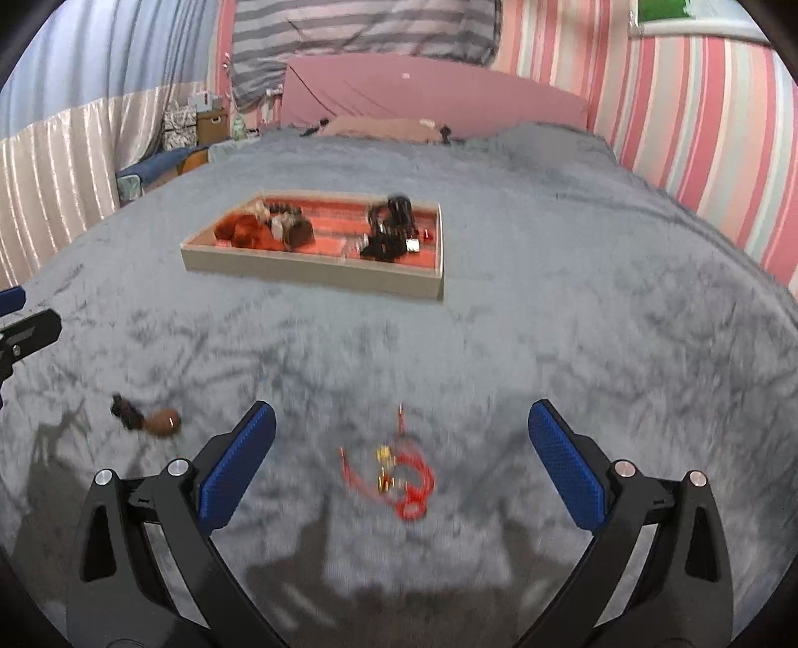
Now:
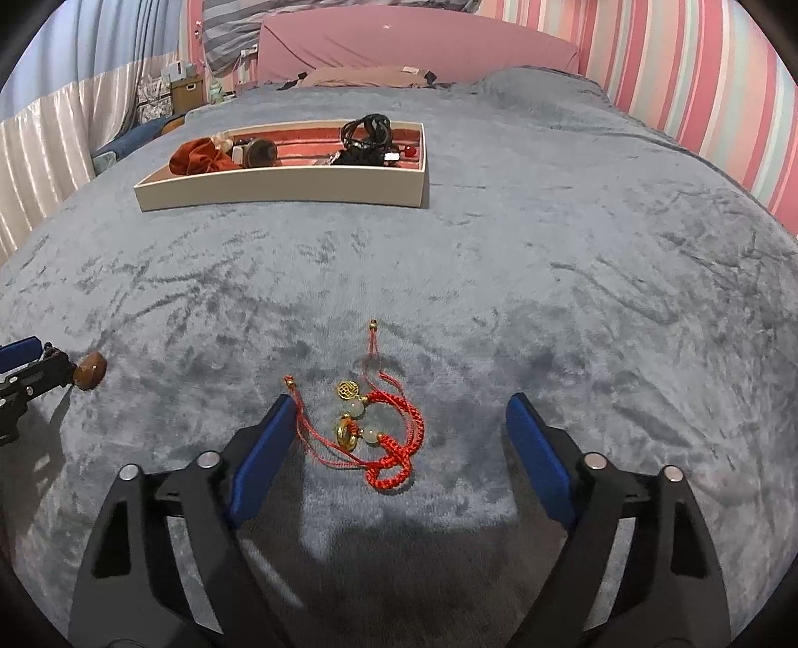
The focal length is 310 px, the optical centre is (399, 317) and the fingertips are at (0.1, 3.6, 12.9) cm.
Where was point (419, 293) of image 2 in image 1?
[434, 383]
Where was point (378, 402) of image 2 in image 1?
[404, 462]
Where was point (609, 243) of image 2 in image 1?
[592, 330]
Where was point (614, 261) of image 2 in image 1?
[593, 348]
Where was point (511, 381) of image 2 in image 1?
[495, 451]
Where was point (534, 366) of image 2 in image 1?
[513, 440]
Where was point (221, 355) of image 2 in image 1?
[288, 424]
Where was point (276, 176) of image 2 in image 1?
[318, 267]
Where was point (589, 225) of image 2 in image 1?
[577, 312]
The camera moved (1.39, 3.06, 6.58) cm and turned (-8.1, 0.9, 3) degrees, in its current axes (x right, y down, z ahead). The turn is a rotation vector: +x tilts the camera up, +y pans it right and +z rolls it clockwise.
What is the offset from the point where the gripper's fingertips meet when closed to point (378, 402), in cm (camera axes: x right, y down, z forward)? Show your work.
Same point in image 1: (404, 462)
Lens distortion: too large to triangulate
Depth: about 13.3 cm
Right of the camera: about -0.9 cm
Down from the camera: about 3.8 cm
Offset = (right, down, depth) - fingertips = (-0.9, 3.8, 13.3) - (0.1, 3.6, 12.9) = (-1.0, 0.2, 0.4) cm
Between the fingers? yes
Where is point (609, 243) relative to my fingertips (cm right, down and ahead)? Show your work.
Same point in image 1: (592, 330)
Lens distortion: too large to triangulate
Depth: about 23.7 cm
Right of the camera: about 19.9 cm
Down from the camera: about -7.0 cm
Offset = (right, down, depth) - fingertips = (19.9, -7.0, 23.7) - (0.1, 3.6, 12.9) = (19.8, -10.6, 10.8) cm
Between the fingers? no
